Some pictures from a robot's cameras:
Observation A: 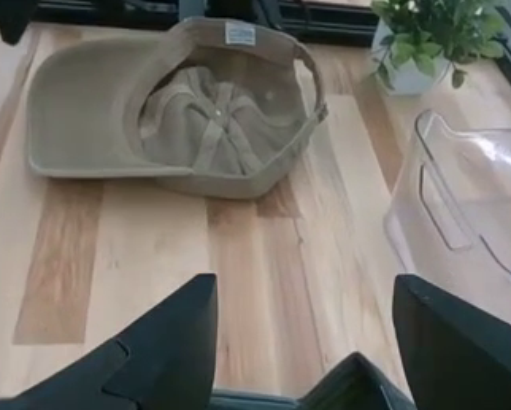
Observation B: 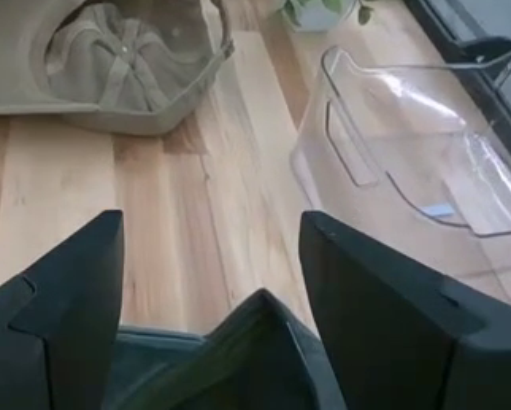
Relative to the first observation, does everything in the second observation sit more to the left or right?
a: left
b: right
a
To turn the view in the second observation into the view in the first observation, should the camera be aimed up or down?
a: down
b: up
b
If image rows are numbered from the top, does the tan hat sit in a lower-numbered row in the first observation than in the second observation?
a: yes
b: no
b
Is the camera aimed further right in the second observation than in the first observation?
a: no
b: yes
b
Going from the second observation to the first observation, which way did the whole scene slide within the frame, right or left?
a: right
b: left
a
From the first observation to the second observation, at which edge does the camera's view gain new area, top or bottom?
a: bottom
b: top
a
